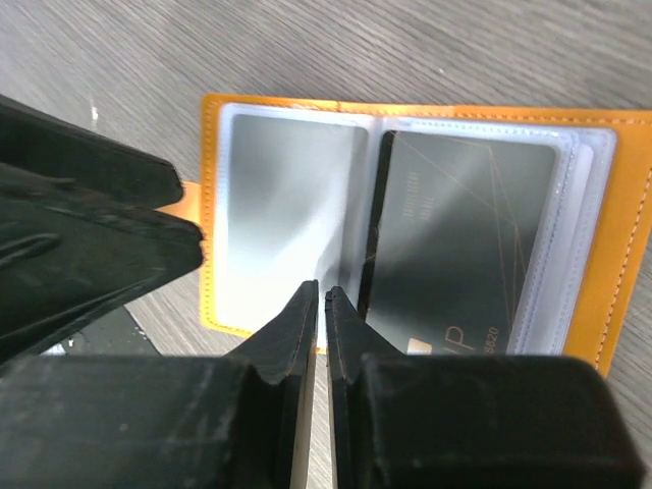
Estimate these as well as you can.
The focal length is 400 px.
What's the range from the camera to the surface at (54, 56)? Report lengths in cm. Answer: 27.5 cm
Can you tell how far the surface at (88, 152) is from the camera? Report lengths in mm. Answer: 135 mm
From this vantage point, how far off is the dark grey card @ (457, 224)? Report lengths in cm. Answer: 12.8 cm
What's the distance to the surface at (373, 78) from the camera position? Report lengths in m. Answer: 0.146 m
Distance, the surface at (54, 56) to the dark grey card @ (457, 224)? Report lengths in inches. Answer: 11.9 in
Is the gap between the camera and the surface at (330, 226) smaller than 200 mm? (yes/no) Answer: yes
